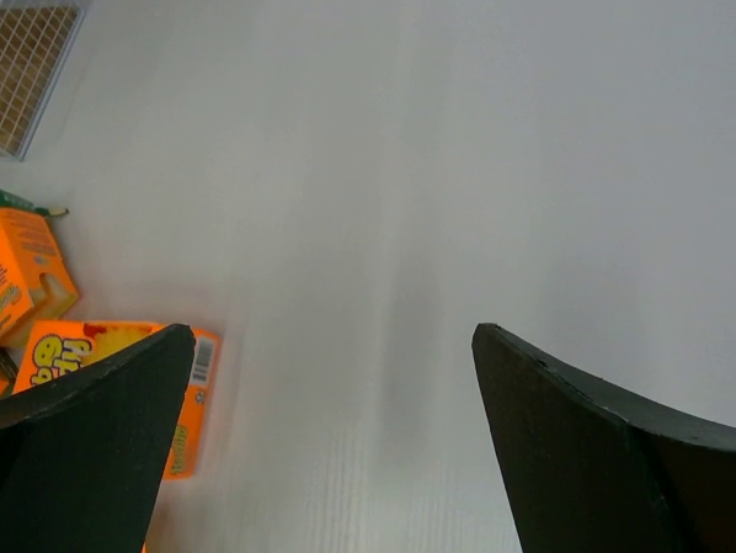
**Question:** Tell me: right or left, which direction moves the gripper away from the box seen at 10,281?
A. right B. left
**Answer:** A. right

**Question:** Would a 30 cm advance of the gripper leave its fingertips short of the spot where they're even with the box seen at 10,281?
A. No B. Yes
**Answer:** A. No

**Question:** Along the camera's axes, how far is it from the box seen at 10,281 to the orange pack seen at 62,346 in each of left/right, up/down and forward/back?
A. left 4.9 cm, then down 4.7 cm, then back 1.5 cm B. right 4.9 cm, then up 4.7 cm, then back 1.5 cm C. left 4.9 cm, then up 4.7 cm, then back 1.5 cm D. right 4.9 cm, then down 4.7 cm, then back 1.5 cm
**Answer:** D. right 4.9 cm, then down 4.7 cm, then back 1.5 cm

